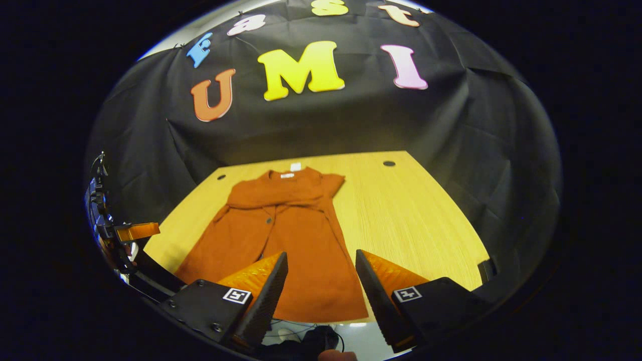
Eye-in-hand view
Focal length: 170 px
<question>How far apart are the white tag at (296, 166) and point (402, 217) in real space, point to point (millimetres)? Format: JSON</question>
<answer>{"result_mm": 545}</answer>
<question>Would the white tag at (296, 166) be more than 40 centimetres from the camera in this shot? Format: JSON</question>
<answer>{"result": true}</answer>
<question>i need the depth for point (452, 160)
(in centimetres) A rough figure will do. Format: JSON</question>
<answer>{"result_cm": 65}</answer>
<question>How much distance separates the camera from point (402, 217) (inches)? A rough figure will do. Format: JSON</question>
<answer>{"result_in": 15}</answer>
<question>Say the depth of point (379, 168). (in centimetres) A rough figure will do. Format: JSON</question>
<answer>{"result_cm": 64}</answer>
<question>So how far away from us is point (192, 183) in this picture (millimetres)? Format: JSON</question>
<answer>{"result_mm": 836}</answer>
